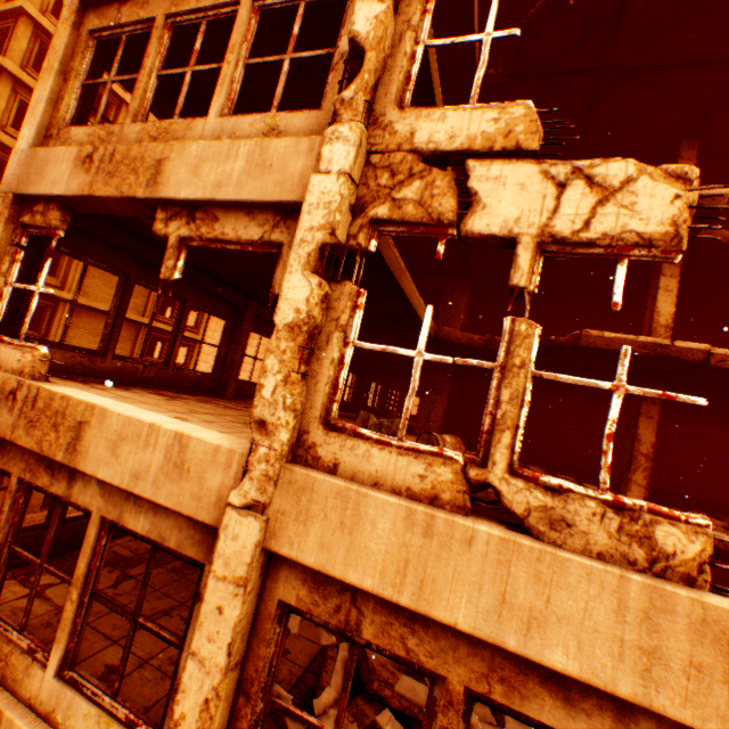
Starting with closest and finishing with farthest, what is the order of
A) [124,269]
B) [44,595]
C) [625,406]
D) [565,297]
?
[44,595]
[124,269]
[565,297]
[625,406]

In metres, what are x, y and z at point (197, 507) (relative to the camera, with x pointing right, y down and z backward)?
(-1.47, 1.26, -3.21)

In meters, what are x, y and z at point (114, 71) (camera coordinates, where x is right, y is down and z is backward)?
(-3.45, -4.05, -5.03)

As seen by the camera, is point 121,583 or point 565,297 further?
point 565,297

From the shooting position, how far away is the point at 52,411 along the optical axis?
3992 mm

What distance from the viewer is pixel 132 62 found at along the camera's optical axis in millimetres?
6055

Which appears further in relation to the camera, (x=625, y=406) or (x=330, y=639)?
(x=625, y=406)

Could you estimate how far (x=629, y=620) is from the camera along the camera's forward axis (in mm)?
2145

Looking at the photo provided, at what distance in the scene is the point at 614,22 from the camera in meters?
6.91

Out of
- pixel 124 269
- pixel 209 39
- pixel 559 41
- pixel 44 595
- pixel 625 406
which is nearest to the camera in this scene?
pixel 44 595

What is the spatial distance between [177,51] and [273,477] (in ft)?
23.8

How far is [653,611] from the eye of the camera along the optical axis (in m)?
2.12

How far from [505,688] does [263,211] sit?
4366 millimetres

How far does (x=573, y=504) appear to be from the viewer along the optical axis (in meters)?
2.41

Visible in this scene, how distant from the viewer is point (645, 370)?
316 inches

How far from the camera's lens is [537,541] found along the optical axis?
95.0 inches

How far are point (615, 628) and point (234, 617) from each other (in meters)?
2.63

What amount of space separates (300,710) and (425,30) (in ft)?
20.0

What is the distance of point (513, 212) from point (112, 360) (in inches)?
274

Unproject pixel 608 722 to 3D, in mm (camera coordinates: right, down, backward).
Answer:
(1472, 2158, -2195)

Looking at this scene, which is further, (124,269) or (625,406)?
(625,406)

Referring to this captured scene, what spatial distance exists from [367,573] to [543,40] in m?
10.2

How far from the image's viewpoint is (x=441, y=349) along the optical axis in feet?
36.2
